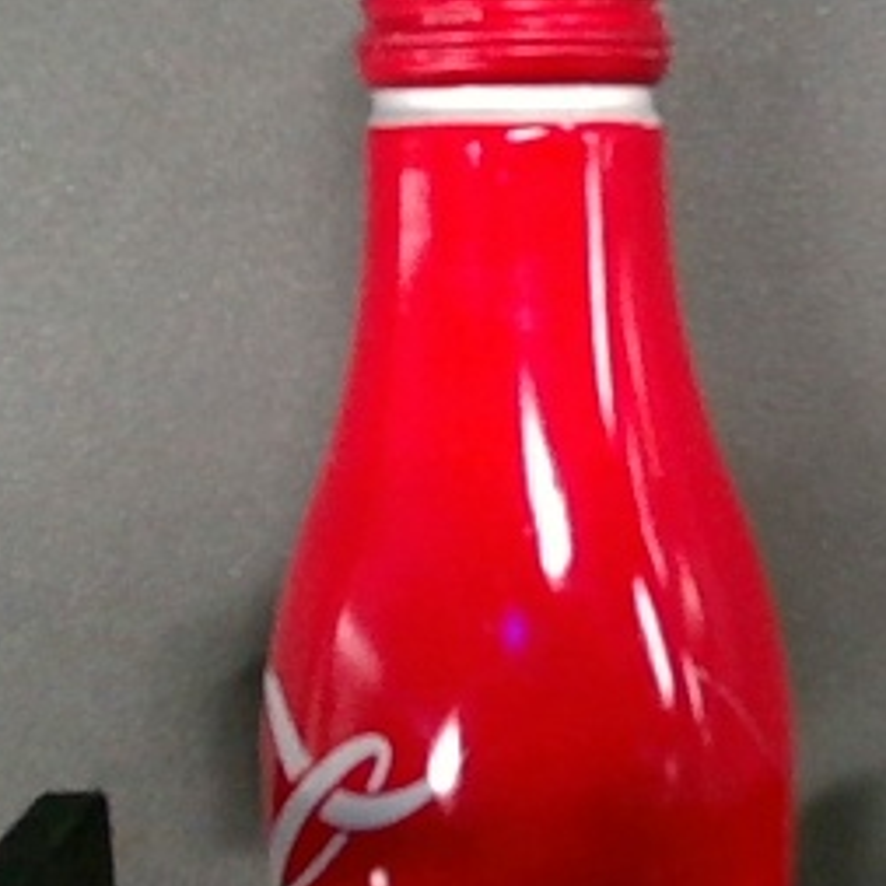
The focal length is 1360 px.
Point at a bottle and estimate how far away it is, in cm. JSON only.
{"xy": [530, 695], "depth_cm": 12.1}
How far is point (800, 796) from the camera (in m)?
0.161
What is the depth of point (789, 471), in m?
0.156
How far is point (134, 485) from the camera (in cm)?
15.4
